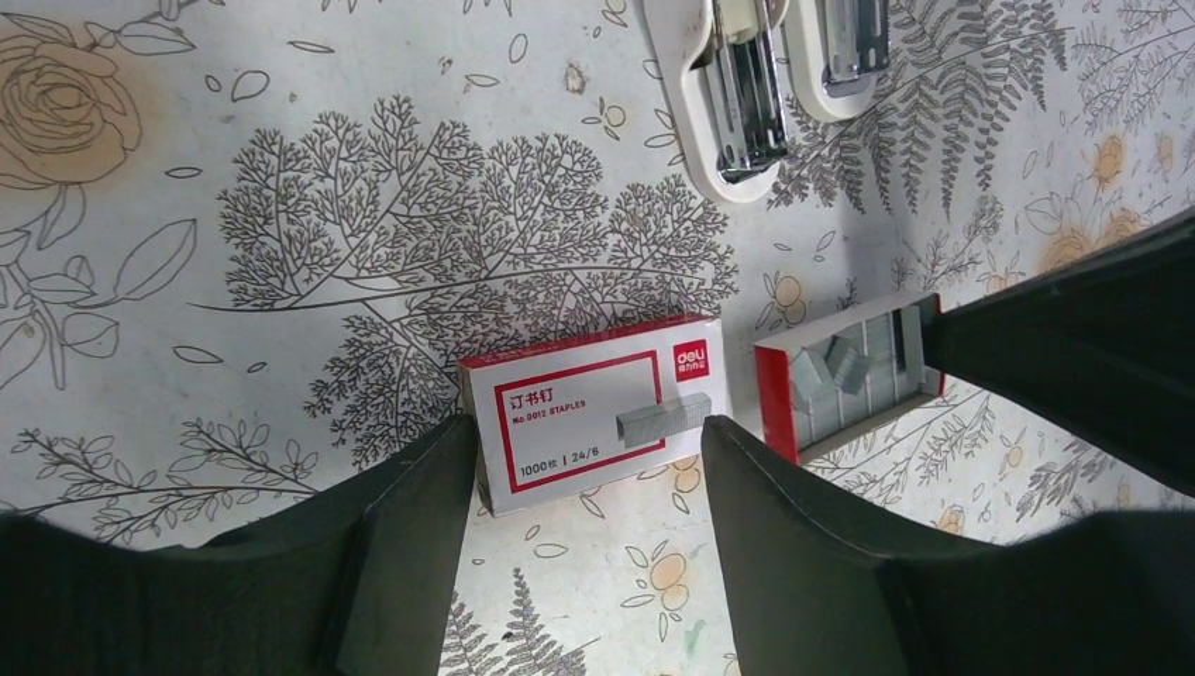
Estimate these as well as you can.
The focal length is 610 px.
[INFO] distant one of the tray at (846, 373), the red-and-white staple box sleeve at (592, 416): tray
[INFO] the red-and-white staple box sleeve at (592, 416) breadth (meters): 0.04
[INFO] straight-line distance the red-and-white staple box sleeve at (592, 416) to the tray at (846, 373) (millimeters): 84
